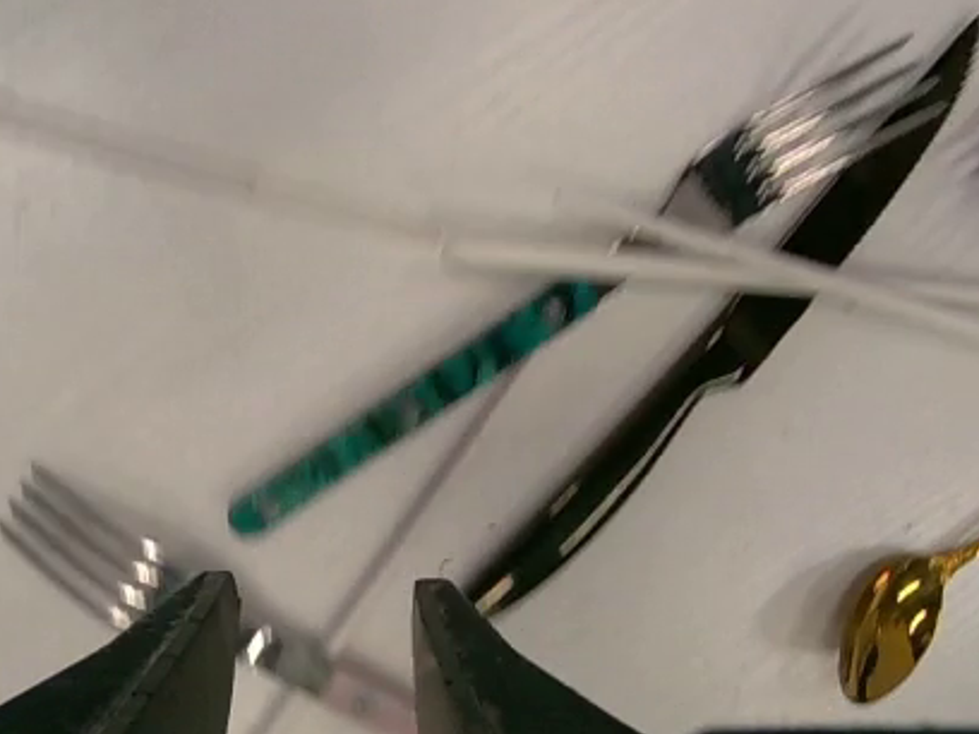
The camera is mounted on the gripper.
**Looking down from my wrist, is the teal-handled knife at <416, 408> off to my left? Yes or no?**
no

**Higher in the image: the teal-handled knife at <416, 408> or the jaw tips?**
The teal-handled knife at <416, 408> is higher in the image.

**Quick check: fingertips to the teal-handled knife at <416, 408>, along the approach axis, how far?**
9.5 centimeters along the approach axis.

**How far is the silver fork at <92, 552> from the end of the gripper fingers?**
Distance is 12.7 centimeters.

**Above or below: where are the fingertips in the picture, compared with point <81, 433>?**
The fingertips appear below point <81, 433> in the picture.

